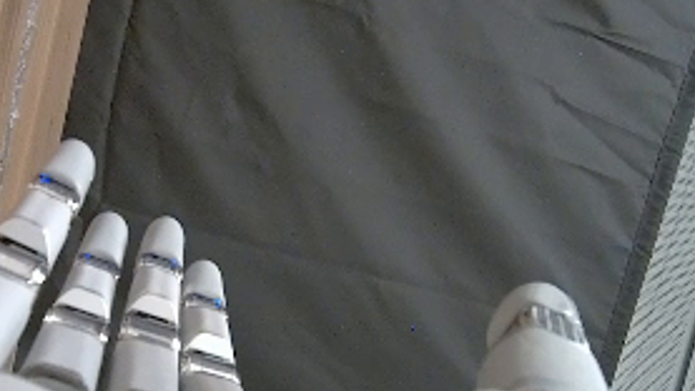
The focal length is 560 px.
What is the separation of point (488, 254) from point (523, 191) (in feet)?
0.308

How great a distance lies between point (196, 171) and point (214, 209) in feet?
0.163

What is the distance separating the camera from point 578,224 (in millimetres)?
902

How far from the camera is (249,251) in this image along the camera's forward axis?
28.28 inches

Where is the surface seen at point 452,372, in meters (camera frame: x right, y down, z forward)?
(0.144, 0.235, 0.829)

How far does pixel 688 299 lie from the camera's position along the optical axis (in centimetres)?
168.6

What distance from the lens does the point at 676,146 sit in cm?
95.6

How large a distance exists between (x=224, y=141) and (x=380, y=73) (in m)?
0.223

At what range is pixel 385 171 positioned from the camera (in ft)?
2.590

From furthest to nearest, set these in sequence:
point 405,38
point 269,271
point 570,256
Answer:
1. point 570,256
2. point 405,38
3. point 269,271

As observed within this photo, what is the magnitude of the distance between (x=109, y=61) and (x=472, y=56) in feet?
1.575

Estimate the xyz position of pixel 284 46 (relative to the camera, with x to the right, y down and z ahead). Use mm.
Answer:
(-85, -173, 737)

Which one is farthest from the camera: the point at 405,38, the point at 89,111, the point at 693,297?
the point at 693,297

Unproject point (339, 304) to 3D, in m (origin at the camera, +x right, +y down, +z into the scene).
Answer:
(-0.013, 0.138, 0.766)

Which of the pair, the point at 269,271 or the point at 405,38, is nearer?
the point at 269,271

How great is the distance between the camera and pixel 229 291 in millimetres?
708

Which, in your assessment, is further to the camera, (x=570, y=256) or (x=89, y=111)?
(x=570, y=256)

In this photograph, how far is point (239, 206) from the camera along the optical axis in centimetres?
71.3

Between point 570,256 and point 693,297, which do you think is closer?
point 570,256

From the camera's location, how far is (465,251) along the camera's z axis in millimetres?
835

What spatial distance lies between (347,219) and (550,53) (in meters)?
0.352

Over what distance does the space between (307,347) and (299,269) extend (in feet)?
0.326

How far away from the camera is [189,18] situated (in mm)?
689
